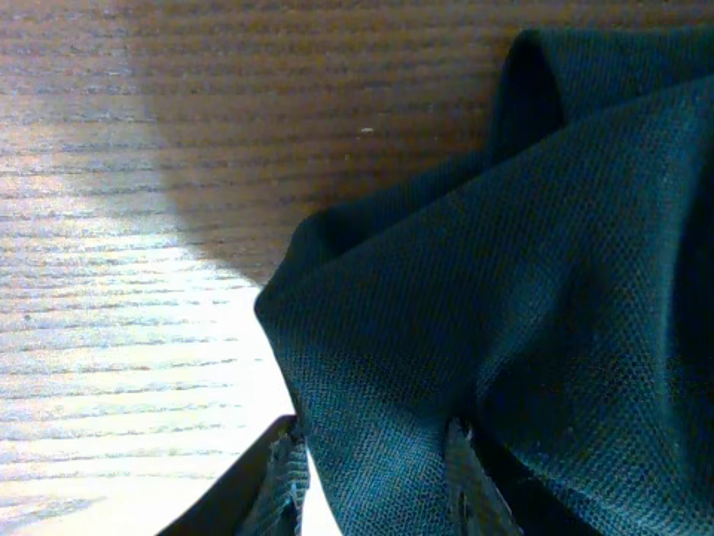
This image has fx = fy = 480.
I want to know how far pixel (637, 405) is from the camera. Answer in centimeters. about 7.2 centimeters
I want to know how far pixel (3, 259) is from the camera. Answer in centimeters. about 10.7 centimeters
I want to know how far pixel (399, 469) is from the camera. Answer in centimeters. about 8.9 centimeters
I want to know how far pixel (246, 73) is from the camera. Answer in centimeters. about 9.4 centimeters
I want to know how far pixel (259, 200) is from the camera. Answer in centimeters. about 10.5 centimeters
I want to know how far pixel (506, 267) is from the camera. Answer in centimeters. about 7.9 centimeters
